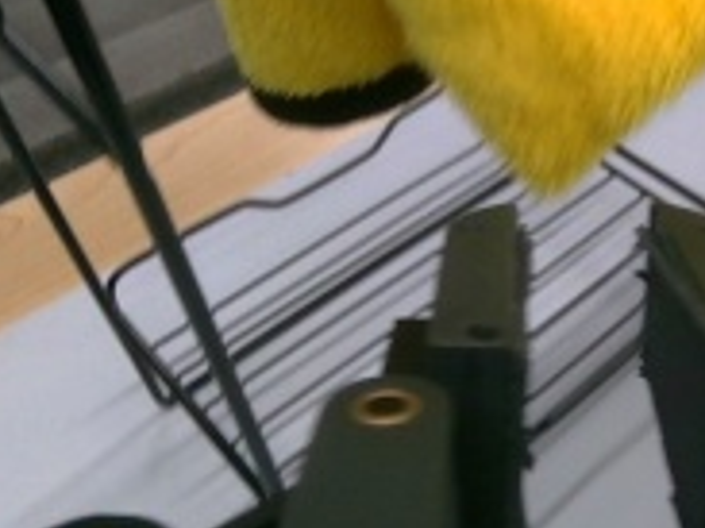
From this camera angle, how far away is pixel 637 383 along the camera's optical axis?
1.031 feet

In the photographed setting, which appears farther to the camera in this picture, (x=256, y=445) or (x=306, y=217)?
(x=306, y=217)

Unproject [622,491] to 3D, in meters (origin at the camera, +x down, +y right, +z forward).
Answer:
(0.080, 0.095, 0.286)

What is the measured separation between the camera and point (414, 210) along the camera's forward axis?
0.391 metres

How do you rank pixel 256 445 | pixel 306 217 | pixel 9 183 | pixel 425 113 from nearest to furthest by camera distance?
pixel 256 445
pixel 306 217
pixel 425 113
pixel 9 183

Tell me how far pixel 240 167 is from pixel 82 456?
173 mm

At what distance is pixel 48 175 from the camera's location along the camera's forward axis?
1.434 meters

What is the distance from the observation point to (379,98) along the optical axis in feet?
0.494

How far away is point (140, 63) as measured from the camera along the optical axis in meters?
1.583

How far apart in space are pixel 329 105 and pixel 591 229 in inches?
9.77

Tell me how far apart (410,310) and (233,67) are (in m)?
1.284

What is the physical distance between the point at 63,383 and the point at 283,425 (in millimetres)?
89

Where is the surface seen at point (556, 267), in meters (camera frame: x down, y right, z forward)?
(0.002, 0.090, 0.358)

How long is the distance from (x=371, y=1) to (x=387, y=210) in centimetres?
25.5

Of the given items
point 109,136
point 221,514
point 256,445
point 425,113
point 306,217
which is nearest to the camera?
point 109,136

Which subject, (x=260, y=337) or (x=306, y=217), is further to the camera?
(x=306, y=217)

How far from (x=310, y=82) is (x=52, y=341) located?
249 millimetres

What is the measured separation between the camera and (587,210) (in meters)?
0.380

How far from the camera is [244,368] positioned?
0.342 m

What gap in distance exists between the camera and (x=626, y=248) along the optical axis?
0.361 meters

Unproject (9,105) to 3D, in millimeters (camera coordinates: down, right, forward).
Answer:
(-270, -568, 1520)

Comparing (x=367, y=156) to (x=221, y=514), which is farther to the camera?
(x=367, y=156)

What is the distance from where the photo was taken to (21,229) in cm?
43.1
